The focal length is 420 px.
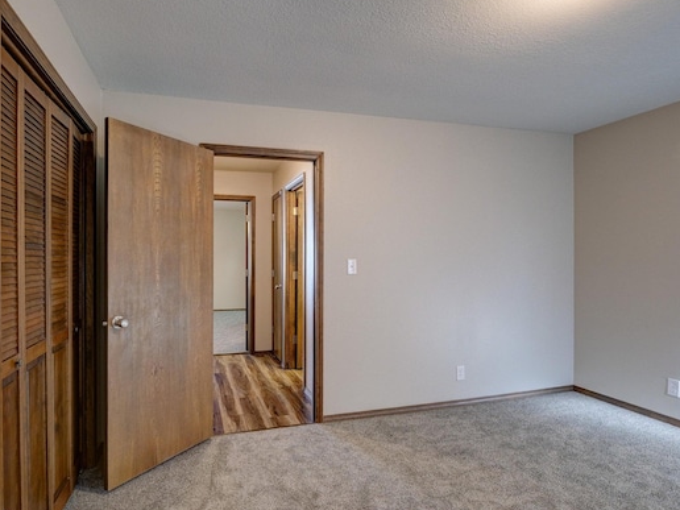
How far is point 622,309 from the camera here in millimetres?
3629

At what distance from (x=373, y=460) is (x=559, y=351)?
2378mm

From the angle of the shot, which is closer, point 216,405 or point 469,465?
point 469,465

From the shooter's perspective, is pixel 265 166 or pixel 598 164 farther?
pixel 265 166

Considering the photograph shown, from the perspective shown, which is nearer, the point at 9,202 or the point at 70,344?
the point at 9,202

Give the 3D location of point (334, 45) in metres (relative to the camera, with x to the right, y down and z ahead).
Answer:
(-0.03, -1.13, 2.29)

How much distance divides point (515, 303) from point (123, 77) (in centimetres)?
360

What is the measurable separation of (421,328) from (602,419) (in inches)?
61.1

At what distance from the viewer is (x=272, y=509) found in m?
2.11

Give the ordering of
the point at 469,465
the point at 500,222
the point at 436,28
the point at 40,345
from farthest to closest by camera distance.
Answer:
the point at 500,222
the point at 469,465
the point at 436,28
the point at 40,345

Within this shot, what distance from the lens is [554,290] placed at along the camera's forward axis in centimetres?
403

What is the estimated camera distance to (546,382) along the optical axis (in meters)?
4.00

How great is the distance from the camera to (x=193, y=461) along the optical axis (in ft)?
8.46

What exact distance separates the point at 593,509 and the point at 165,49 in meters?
3.30

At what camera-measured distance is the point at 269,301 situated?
5.67 m

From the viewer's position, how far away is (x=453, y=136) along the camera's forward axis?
12.2ft

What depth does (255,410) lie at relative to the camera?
138 inches

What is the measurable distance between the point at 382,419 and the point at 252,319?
2757 mm

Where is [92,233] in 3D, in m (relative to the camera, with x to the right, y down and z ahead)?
(-1.48, -0.12, 2.49)

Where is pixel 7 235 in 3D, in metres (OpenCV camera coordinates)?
(-1.14, -0.07, 1.42)

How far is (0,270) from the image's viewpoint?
4.28ft

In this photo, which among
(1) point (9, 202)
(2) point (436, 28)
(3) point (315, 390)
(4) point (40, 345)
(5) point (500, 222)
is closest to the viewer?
(1) point (9, 202)

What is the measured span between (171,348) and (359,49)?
209 cm
